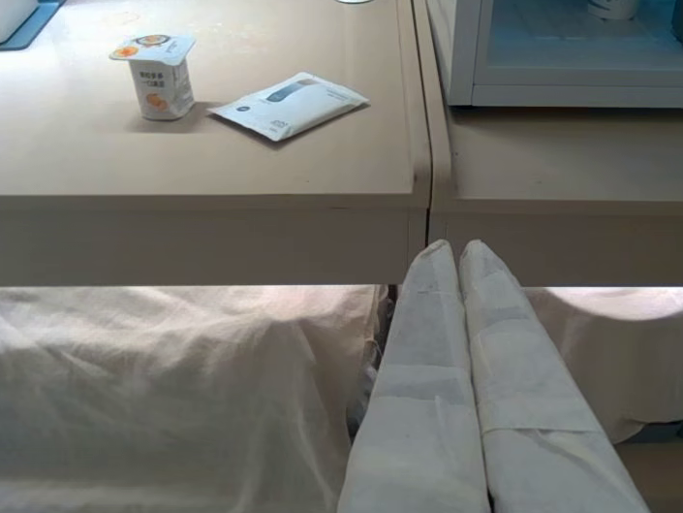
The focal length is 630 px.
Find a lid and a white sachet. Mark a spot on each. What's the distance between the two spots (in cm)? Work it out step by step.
Lid: at (158, 47), depth ≈ 55.7 cm
White sachet: at (305, 100), depth ≈ 60.7 cm
Offset in the image plane ≈ 12.7 cm
Depth offset = 60.7 - 55.7 = 5.0 cm
Total distance = √(offset in the image plane² + depth offset²) = √(12.7² + 5.0²) = 13.6 cm
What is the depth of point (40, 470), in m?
0.85
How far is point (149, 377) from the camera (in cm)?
79.9
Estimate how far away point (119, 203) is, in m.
0.50
